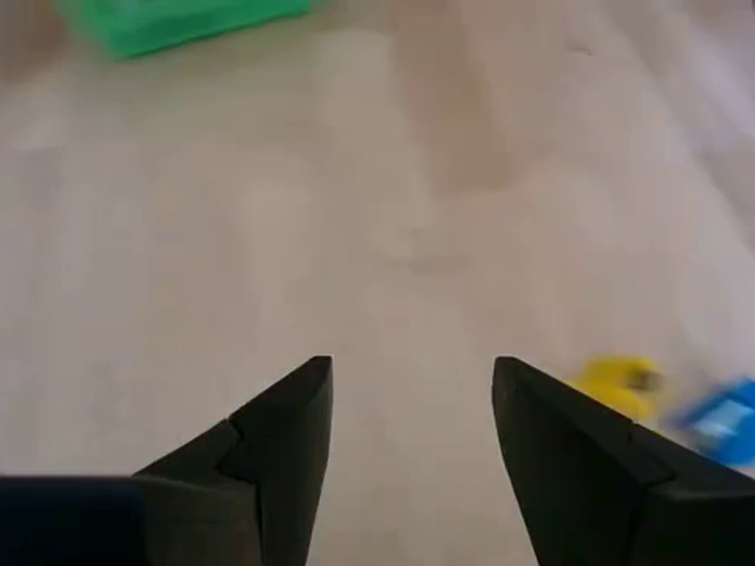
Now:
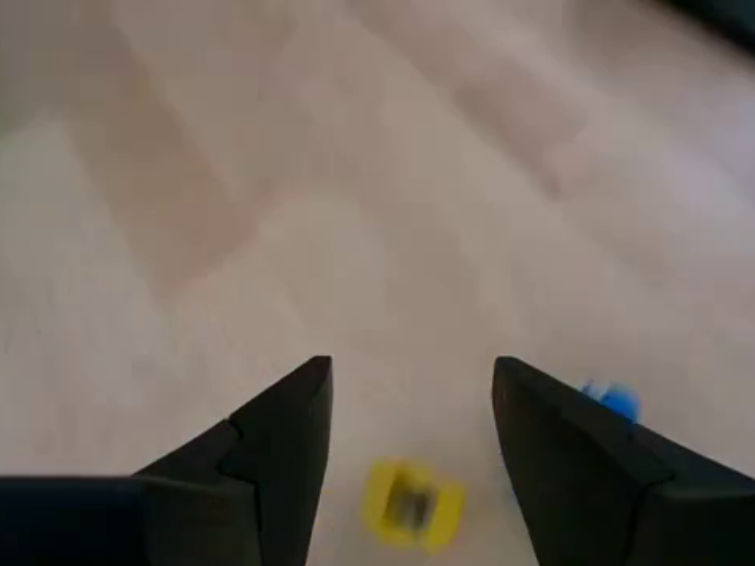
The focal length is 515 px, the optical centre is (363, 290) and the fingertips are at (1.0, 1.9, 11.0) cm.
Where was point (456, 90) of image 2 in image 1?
[701, 151]
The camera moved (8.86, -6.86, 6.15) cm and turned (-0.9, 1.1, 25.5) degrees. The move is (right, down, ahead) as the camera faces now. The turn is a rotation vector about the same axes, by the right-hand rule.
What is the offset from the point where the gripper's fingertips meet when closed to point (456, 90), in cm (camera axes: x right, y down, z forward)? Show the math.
In image 1: (701, 151)
Lens distortion: small
Corrected for the turn = (701, 151) rotated by (0.9, -1.1, -25.5) degrees = (596, 15)
Disparity in x = 596 − 456 = 140 px
Pixels from centre = 596 − 363 = 233 px
Depth = (focal length × move right − pixels from centre × move ahead) ÷ disparity = (515 × 8.86 − 233 × 6.15) ÷ 140 = (4562.9 − 1432.95) ÷ 140 = 3129.95 ÷ 140 = 22.4 cm
Right of the camera = (x − centre x) × depth ÷ focal length = (456 − 363) × 22.4 ÷ 515 = 4.0 cm
Down from the camera = (y − centre y) × depth ÷ focal length = (90 − 290) × 22.4 ÷ 515 = -8.7 cm
Offset = (right, down, depth) − fingertips = (4.0, -8.7, 22.4) − (1.0, 1.9, 11.0) = (3.0, -10.6, 11.4) cm
Between the fingers? no
